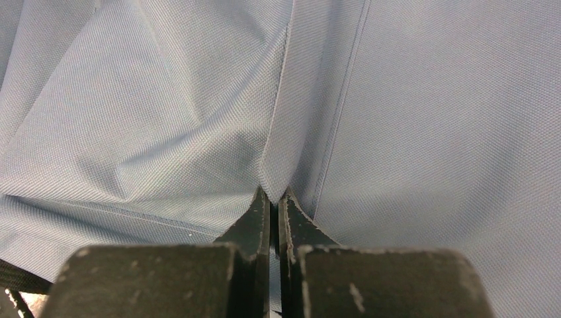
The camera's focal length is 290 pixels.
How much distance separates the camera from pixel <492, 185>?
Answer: About 0.154 meters
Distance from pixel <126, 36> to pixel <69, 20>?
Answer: About 0.052 meters
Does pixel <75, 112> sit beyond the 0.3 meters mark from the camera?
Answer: No
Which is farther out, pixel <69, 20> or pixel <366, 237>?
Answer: Pixel <69, 20>
